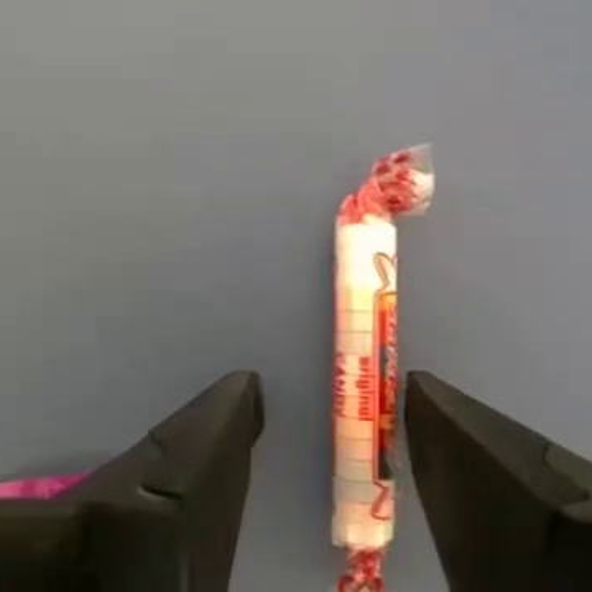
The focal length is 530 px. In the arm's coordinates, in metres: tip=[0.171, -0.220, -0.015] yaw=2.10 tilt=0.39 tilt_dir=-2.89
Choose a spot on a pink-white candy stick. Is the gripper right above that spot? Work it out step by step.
Pink-white candy stick: pixel (364, 395)
Spot straight below the gripper: (334, 389)
Error right in the image ≈ 0.002 m
Error up in the image ≈ 0.001 m
Image right, in the arm's axes = (cos(yaw), sin(yaw)) = (cos(2.10), sin(2.10)) = (-0.505, 0.863)
Image up, in the arm's axes = (-sin(yaw), cos(yaw)) = (-0.863, -0.505)
Move = error right × image right + error up × image up = 0.002 × (-0.505, 0.863) + 0.001 × (-0.863, -0.505) = (-0.002, 0.001) m
Goal = tip + move = (0.171, -0.220) + (-0.002, 0.001) = (0.169, -0.219) m
Length of the move = √((-0.002)² + 0.001²) = 0.002 m
Lined up (within 0.02 m)? 0.002 < 0.02, so yes
